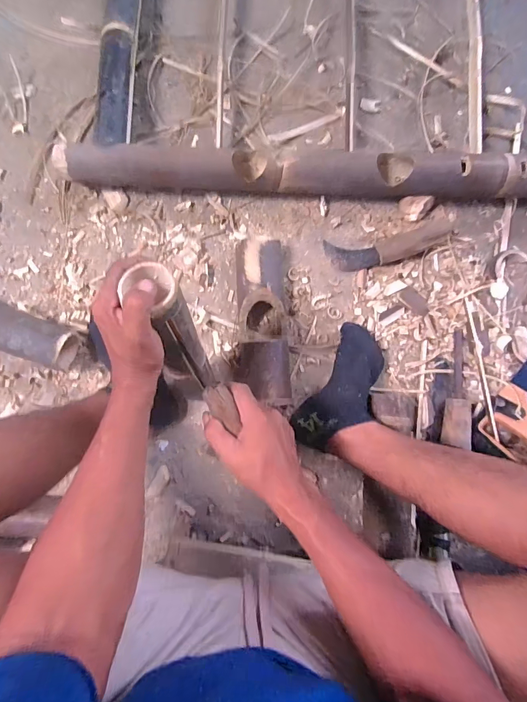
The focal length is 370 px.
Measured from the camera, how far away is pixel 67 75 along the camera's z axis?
2.199ft

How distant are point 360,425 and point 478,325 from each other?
309 mm

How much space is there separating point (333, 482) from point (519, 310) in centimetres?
45.3

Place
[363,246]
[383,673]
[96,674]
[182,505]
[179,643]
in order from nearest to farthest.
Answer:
1. [96,674]
2. [383,673]
3. [179,643]
4. [182,505]
5. [363,246]

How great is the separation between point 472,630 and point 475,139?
71.5cm

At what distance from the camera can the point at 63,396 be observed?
0.62 meters

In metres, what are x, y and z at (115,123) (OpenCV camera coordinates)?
(-0.250, -0.383, 0.594)

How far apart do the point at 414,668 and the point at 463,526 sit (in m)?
0.17

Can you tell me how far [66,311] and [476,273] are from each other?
733 mm

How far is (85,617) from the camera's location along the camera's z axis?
27.4 centimetres

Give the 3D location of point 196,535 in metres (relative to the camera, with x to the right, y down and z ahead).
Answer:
(-0.111, 0.298, 0.610)

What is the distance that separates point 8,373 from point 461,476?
0.69 metres

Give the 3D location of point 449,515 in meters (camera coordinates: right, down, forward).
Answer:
(0.208, 0.183, 0.440)

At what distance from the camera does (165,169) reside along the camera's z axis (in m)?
0.64

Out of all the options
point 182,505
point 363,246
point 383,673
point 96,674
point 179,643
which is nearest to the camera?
point 96,674

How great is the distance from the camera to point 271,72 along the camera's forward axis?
2.271 feet

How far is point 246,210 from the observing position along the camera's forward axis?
673 mm

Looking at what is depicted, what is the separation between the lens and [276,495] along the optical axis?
399 mm

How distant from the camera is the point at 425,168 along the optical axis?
0.63 meters

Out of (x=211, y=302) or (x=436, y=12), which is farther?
(x=436, y=12)

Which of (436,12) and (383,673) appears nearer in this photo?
(383,673)

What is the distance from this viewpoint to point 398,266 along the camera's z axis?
2.242 feet

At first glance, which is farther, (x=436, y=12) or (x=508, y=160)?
(x=436, y=12)
